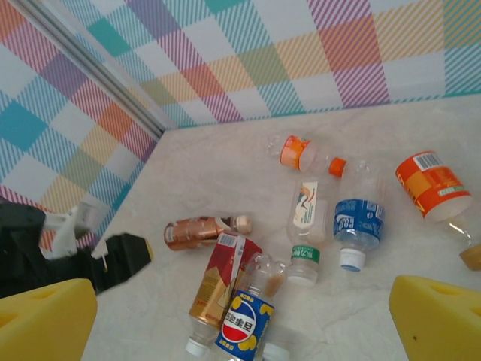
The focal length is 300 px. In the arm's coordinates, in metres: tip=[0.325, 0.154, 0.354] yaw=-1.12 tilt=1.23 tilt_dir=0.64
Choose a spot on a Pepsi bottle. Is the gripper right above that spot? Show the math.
Pepsi bottle: pixel (243, 327)
Where the gripper would land: below the picture
Error right in the picture ≈ -0.149 m
Error up in the picture ≈ 0.078 m
Picture right, in the arm's axes = (cos(yaw), sin(yaw)) = (cos(-1.12), sin(-1.12)) = (0.436, -0.900)
Picture up, in the arm's axes = (-sin(yaw), cos(yaw)) = (0.900, 0.436)
Move = error right * picture right + error up * picture up = -0.149 * (0.436, -0.900) + 0.078 * (0.900, 0.436) = (0.005, 0.168) m
Target = tip + move = (0.325, 0.154) + (0.005, 0.168) = (0.330, 0.322) m
Distance to move = sqrt(0.005^2 + 0.168^2) = 0.168 m
Lined up (within 0.02 m)? 0.168 >= 0.02, so no
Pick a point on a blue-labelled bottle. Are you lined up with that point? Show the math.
Blue-labelled bottle: pixel (359, 222)
Where the gripper would land: below the picture
Error right in the picture ≈ 0.028 m
Error up in the picture ≈ 0.177 m
Picture right, in the arm's axes = (cos(yaw), sin(yaw)) = (cos(-1.12), sin(-1.12)) = (0.436, -0.900)
Picture up, in the arm's axes = (-sin(yaw), cos(yaw)) = (0.900, 0.436)
Move = error right * picture right + error up * picture up = 0.028 * (0.436, -0.900) + 0.177 * (0.900, 0.436) = (0.172, 0.052) m
Target = tip + move = (0.325, 0.154) + (0.172, 0.052) = (0.497, 0.206) m
Distance to move = sqrt(0.172^2 + 0.052^2) = 0.180 m
Lined up (within 0.02 m)? 0.180 >= 0.02, so no
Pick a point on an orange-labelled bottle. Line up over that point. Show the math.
Orange-labelled bottle: pixel (430, 183)
Where the gripper would land: below the picture
Error right in the picture ≈ 0.123 m
Error up in the picture ≈ 0.203 m
Picture right, in the arm's axes = (cos(yaw), sin(yaw)) = (cos(-1.12), sin(-1.12)) = (0.436, -0.900)
Picture up, in the arm's axes = (-sin(yaw), cos(yaw)) = (0.900, 0.436)
Move = error right * picture right + error up * picture up = 0.123 * (0.436, -0.900) + 0.203 * (0.900, 0.436) = (0.236, -0.022) m
Target = tip + move = (0.325, 0.154) + (0.236, -0.022) = (0.561, 0.132) m
Distance to move = sqrt(0.236^2 + (-0.022)^2) = 0.237 m
Already lined up (within 0.02 m)? 0.237 >= 0.02, so no
